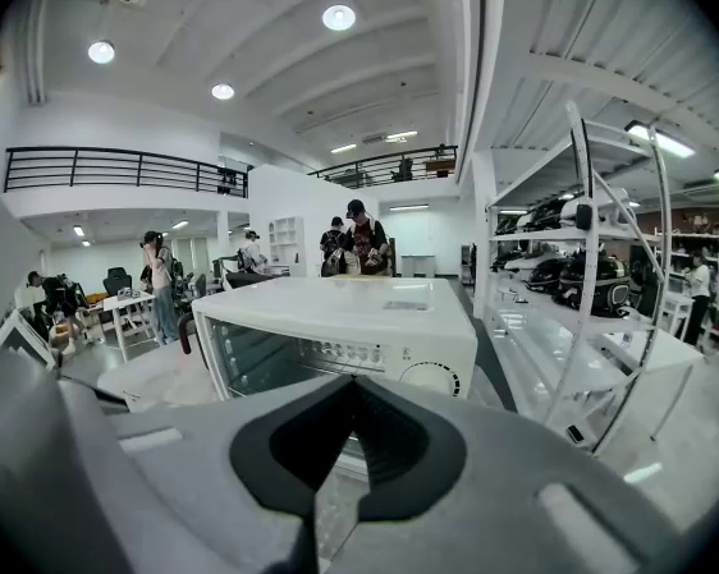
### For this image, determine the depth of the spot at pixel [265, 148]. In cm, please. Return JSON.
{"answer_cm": 515}

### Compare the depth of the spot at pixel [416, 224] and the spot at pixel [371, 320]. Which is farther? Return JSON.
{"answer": "spot at pixel [416, 224]"}

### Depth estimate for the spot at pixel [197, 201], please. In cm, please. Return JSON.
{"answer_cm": 355}

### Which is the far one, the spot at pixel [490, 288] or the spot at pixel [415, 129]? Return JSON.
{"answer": "spot at pixel [415, 129]"}

